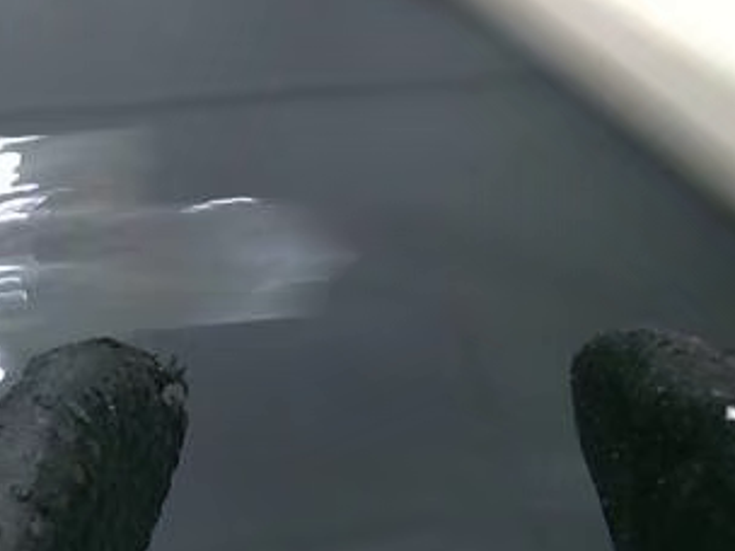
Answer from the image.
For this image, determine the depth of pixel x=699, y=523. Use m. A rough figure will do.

0.08

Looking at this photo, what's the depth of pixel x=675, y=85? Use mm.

358

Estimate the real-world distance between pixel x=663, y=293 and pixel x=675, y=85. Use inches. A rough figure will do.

4

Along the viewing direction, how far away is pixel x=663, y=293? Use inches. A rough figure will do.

11

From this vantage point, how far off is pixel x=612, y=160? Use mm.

347

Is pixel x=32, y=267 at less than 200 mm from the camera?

Nope

